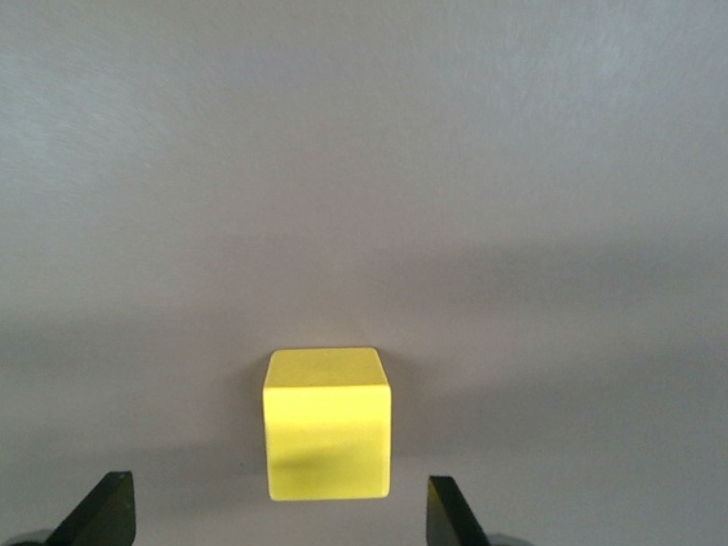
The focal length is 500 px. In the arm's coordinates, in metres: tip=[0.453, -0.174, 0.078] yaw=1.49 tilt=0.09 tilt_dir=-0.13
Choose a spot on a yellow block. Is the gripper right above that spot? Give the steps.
Yellow block: pixel (328, 402)
Spot straight below the gripper: (290, 442)
Error right in the picture ≈ 0.016 m
Error up in the picture ≈ 0.017 m
Picture right, in the arm's axes = (cos(yaw), sin(yaw)) = (cos(1.49), sin(1.49)) = (0.081, 0.997)
Picture up, in the arm's axes = (-sin(yaw), cos(yaw)) = (-0.997, 0.081)
Move = error right · picture right + error up · picture up = 0.016 · (0.081, 0.997) + 0.017 · (-0.997, 0.081) = (-0.016, 0.017) m
New position = tip + move = (0.453, -0.174) + (-0.016, 0.017) = (0.437, -0.157) m
Length of the move = √((-0.016)² + 0.017²) = 0.023 m
Lined up (within 0.02 m)? 0.023 ≥ 0.02, so no
